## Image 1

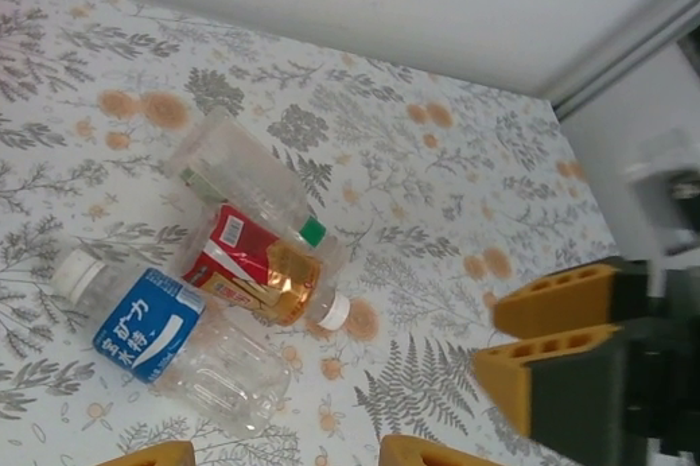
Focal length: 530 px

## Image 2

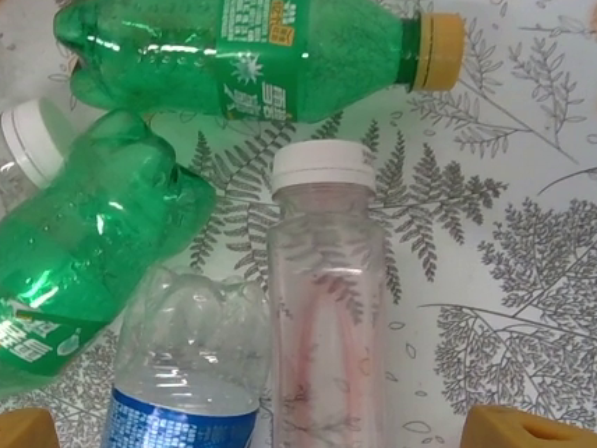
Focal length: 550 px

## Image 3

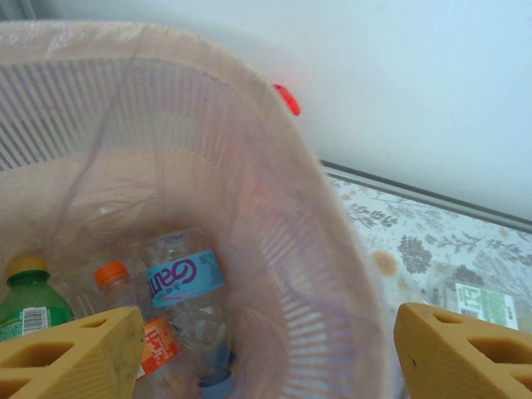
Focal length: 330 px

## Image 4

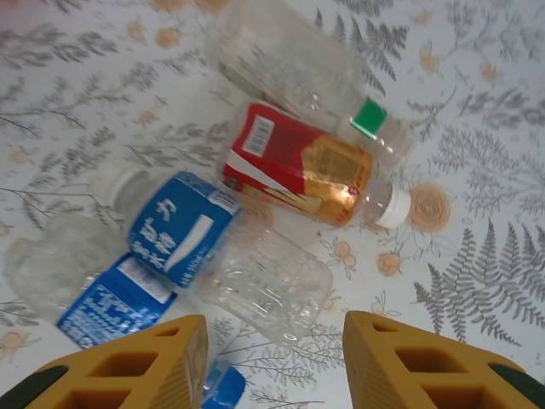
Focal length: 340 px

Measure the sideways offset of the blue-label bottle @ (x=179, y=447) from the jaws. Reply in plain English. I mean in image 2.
Close to 27 millimetres to the left.

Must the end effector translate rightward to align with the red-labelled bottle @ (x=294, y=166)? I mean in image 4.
Yes.

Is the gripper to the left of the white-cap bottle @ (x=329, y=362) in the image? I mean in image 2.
Yes.

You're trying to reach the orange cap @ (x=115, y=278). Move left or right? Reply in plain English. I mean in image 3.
left

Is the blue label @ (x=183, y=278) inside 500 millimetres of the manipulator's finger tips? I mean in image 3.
Yes.

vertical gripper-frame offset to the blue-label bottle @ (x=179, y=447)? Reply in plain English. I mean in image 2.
Moving 76 millimetres down aligns it.

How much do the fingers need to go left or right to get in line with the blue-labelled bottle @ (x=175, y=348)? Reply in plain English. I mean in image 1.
Best guess: 65 millimetres to the left.

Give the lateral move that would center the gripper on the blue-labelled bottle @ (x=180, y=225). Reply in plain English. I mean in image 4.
53 millimetres to the left, approximately.

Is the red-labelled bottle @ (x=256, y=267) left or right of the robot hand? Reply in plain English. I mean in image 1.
left

